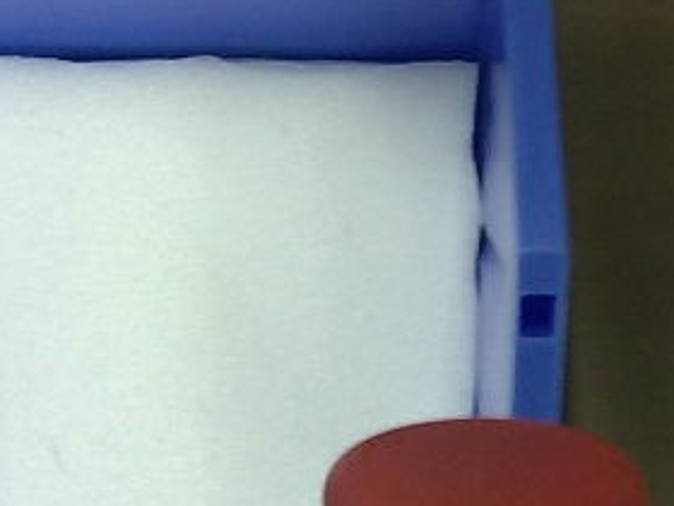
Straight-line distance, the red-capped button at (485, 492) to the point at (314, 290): 206 mm.
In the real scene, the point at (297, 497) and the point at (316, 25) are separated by 149 mm, point to point.
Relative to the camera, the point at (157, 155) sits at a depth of 352 mm.
